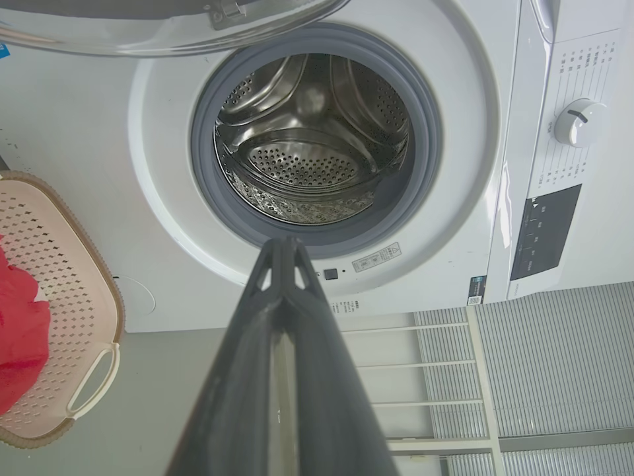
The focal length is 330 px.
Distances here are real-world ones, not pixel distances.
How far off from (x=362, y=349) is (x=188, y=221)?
1567 mm

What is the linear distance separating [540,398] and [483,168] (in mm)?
1601

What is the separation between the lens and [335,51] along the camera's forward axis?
38.0 cm

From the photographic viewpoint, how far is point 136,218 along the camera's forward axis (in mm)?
496

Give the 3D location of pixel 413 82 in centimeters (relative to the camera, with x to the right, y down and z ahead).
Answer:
(11.8, -19.1, 40.0)

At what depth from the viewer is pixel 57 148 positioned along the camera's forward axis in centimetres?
42.8

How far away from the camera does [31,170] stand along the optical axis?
44.9 cm

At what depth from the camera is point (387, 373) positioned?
1765 millimetres

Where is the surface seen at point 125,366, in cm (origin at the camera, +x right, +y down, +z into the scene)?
(-42.9, 28.9, 69.2)

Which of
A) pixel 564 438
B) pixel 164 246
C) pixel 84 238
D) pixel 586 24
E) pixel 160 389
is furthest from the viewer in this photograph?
pixel 564 438

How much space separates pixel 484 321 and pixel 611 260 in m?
1.195

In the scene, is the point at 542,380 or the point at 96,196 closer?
the point at 96,196

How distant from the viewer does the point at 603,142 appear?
45.5 cm

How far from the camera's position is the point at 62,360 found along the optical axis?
456 millimetres

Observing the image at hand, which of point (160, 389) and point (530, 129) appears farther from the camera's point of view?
point (160, 389)

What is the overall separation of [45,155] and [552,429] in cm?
207.7

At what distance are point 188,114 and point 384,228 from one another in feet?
1.100

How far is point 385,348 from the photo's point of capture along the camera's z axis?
1.823 meters

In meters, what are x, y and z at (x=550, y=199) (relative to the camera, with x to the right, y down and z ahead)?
(0.340, -0.057, 0.492)

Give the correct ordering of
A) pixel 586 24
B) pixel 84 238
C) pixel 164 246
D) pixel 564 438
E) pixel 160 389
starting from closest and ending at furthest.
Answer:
pixel 586 24 < pixel 84 238 < pixel 164 246 < pixel 160 389 < pixel 564 438

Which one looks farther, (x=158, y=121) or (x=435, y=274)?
(x=435, y=274)

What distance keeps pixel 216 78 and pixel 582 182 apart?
20.97 inches

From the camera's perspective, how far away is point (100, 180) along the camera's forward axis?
1.500 feet
